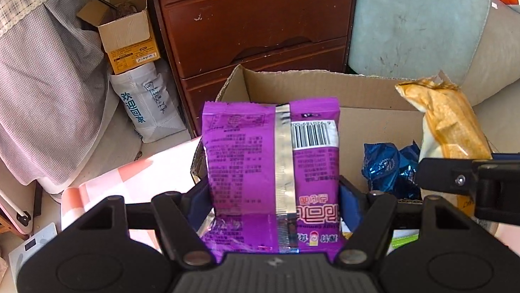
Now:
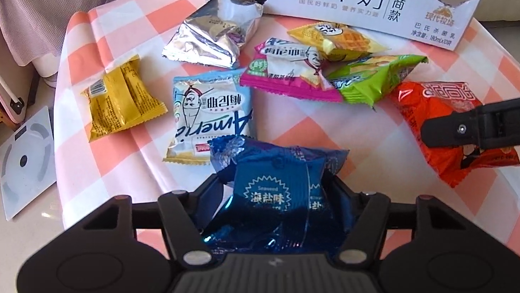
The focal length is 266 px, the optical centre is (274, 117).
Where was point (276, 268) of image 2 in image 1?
on the gripper
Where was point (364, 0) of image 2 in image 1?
hidden
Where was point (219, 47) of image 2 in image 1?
out of view
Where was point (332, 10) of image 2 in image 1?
hidden
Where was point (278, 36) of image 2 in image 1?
hidden
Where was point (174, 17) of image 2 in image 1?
hidden
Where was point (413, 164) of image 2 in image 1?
out of view
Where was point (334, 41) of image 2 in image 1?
hidden
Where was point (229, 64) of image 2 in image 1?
out of view
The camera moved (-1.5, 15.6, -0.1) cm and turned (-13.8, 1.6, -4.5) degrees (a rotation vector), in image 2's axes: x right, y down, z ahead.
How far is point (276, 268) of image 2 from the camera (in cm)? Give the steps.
Match in image 1: it moves with the camera, so can't triangulate
Depth ≈ 5.5 cm
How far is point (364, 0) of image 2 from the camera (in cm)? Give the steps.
Match in image 1: hidden, so can't triangulate
Depth ≈ 23.4 cm
